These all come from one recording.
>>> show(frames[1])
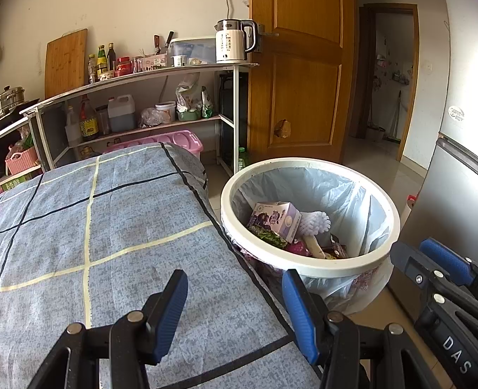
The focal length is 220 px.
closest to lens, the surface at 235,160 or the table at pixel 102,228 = the table at pixel 102,228
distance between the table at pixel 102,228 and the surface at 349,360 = 285mm
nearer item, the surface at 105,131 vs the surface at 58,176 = the surface at 58,176
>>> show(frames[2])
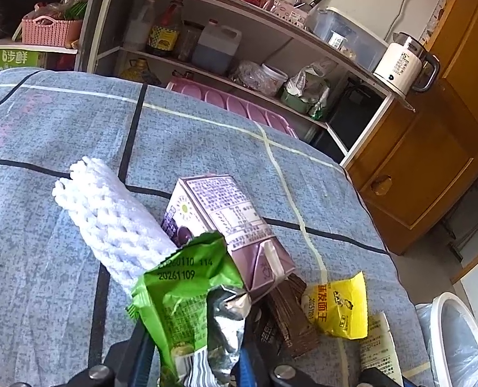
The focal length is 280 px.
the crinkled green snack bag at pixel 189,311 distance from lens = 94mm
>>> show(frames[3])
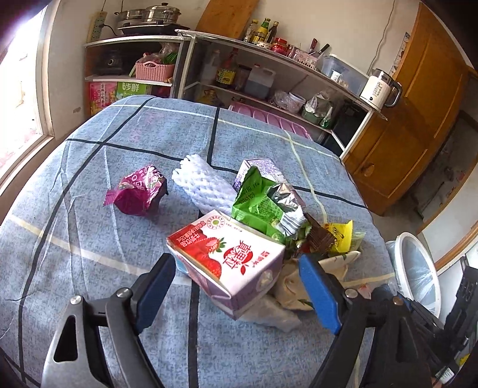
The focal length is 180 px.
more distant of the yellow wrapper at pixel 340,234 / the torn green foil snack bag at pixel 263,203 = the yellow wrapper
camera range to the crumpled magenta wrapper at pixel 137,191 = 130mm
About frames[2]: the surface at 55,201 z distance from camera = 152mm
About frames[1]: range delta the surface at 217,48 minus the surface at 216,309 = 703mm
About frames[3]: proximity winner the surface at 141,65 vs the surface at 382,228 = the surface at 141,65
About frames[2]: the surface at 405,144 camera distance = 1117mm
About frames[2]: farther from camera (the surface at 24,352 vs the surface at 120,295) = the surface at 120,295
